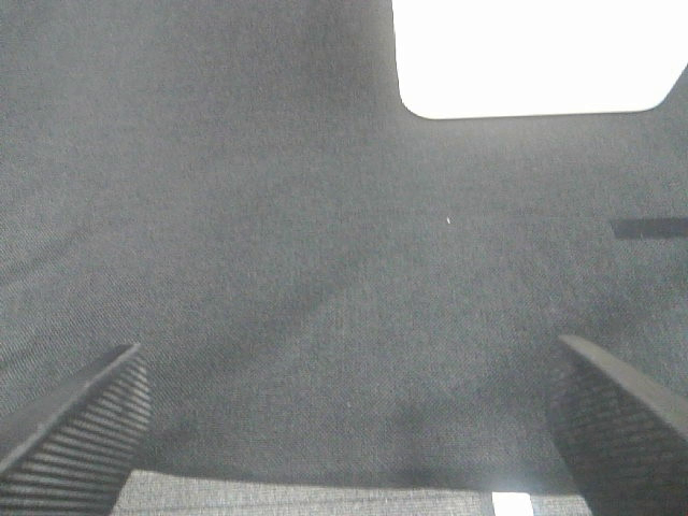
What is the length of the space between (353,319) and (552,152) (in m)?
0.203

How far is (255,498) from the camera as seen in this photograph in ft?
0.970

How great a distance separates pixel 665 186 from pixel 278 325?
29.0cm

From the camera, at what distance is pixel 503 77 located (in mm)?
393

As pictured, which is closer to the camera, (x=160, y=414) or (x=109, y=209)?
(x=160, y=414)

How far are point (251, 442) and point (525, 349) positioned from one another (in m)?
0.173

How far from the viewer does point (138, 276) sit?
0.377 m

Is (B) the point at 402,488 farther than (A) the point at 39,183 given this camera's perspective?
No

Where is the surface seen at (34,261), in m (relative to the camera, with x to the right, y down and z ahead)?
(-0.221, 0.016, 0.389)

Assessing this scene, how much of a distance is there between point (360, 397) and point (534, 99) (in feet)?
0.856

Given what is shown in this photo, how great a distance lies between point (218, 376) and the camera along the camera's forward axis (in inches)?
13.18

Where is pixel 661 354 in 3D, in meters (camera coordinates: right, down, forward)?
(0.188, 0.068, 0.323)

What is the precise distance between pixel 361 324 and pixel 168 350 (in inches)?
4.92

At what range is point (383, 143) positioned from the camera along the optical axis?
0.428 meters

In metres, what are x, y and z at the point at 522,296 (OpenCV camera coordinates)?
(0.116, 0.037, 0.350)

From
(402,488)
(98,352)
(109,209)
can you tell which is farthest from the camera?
(109,209)

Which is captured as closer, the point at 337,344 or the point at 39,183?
the point at 337,344

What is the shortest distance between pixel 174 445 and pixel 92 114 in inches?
11.68

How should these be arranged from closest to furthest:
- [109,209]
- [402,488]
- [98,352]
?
1. [402,488]
2. [98,352]
3. [109,209]

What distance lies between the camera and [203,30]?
0.517 meters

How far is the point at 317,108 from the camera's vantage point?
45.4 cm

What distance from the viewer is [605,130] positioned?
41.9 centimetres

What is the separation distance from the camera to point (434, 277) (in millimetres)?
361
